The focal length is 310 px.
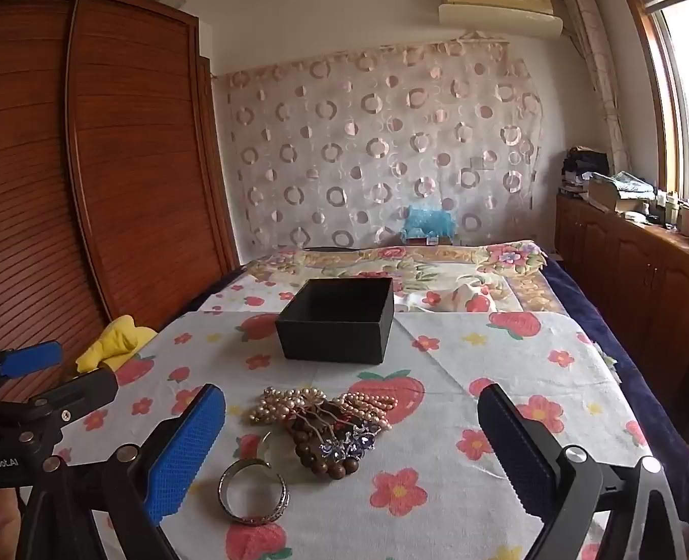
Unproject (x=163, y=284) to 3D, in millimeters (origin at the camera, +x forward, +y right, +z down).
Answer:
(1053, -691, 6)

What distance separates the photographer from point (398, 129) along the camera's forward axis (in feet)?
6.30

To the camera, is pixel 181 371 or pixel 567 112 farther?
pixel 567 112

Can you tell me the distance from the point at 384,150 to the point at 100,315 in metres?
1.89

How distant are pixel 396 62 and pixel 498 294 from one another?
169.3cm

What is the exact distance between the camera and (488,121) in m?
1.74

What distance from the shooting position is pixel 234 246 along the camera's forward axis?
2.45 metres

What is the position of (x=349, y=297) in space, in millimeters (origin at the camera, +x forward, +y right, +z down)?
(461, 8, 25)

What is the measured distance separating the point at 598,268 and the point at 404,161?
4.683ft

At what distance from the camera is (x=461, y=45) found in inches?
61.56

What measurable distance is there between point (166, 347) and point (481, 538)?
491 mm

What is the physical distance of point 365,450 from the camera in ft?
0.79

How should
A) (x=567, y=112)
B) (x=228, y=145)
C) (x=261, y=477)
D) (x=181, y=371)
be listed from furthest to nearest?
(x=228, y=145) → (x=567, y=112) → (x=181, y=371) → (x=261, y=477)

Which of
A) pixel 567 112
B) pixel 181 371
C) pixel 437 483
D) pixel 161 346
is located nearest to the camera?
pixel 437 483

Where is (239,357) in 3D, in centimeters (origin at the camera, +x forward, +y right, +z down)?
(39.6, -14.3, 10.3)

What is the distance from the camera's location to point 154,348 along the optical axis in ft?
1.44

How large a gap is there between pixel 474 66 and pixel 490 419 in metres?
2.28

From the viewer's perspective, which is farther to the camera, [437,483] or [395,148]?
[395,148]

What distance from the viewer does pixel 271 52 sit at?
1.85 meters

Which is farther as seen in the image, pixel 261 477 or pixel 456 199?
pixel 456 199

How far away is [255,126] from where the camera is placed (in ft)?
6.79

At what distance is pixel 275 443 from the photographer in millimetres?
256

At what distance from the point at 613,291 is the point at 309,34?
2.55m
